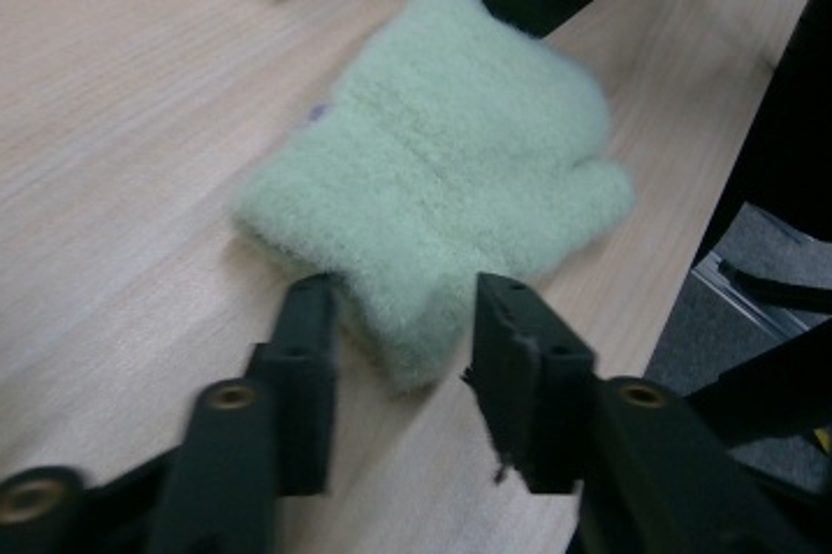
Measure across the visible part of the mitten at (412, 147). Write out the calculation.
Physical span ≈ 5.8 cm
Endpoints: (343, 74), (534, 276)
Span in the image = √((534 − 343)² + (276 − 74)²) = 278 px
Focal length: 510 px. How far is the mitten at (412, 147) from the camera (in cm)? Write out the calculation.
Depth = focal length × physical span / span in the image = 510 × 5.8 / 278 = 10.6 cm
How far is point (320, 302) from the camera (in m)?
0.080
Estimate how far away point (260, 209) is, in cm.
8.7
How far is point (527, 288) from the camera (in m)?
0.087
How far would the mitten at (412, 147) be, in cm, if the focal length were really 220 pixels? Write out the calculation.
Depth = focal length × physical span / span in the image = 220 × 5.8 / 278 = 4.6 cm
